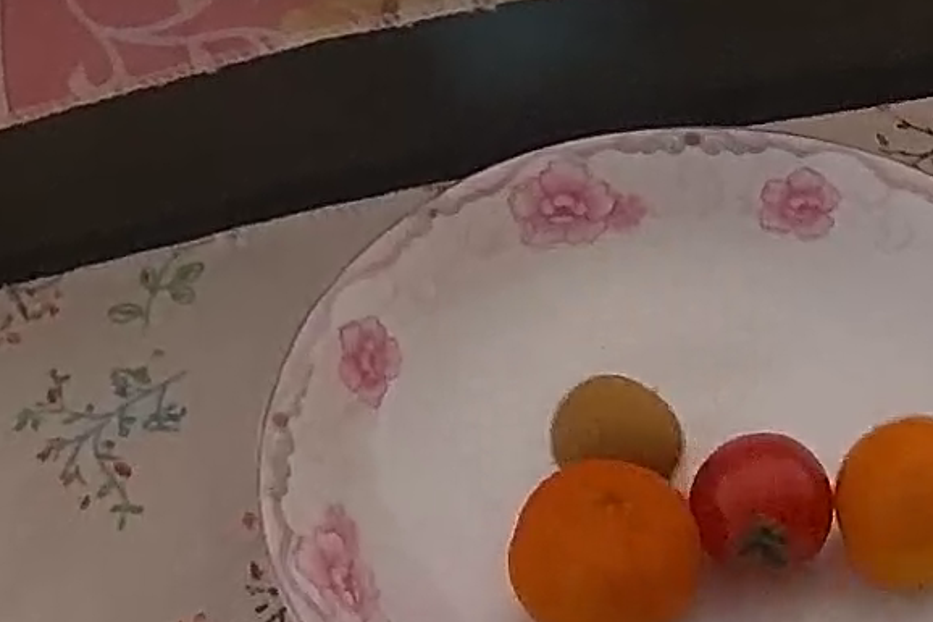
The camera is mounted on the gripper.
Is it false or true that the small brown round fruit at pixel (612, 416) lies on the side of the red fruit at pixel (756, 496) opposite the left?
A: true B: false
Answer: B: false
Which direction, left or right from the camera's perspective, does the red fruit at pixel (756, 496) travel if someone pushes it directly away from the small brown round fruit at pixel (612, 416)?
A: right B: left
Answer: A: right
